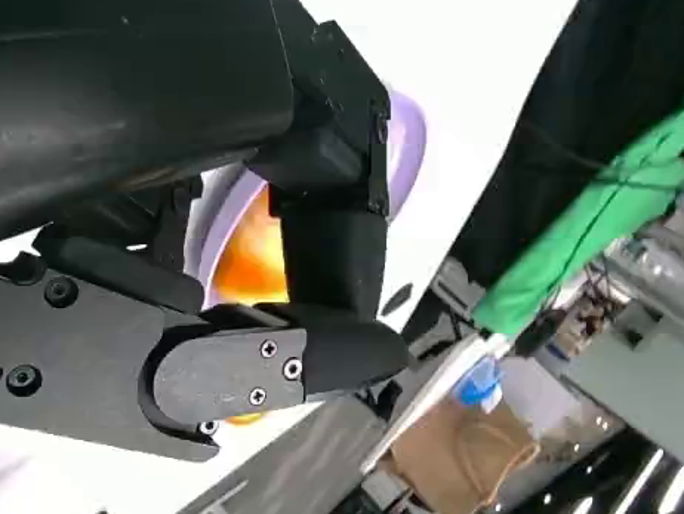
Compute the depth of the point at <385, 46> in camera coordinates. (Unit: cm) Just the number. 35.0
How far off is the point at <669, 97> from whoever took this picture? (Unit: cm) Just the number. 68.9
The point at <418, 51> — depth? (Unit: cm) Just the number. 37.8
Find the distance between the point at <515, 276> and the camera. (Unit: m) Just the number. 0.902
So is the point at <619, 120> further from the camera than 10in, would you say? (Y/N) Y
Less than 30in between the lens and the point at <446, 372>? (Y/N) N
